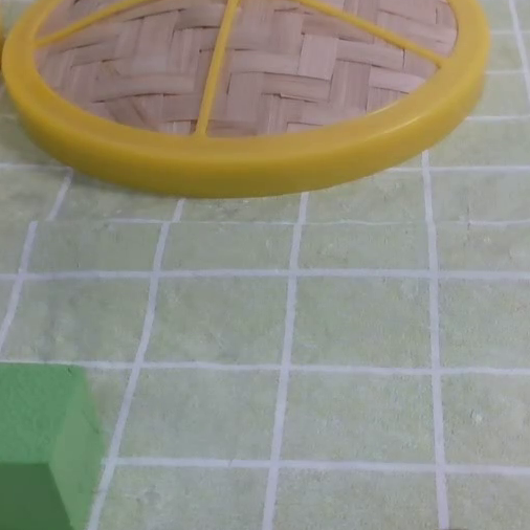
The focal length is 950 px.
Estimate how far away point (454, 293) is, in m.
0.323
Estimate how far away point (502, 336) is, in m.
0.308
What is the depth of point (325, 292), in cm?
32.6
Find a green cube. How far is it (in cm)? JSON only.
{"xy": [15, 446], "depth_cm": 23.8}
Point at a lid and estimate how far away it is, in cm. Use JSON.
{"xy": [242, 81], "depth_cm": 38.7}
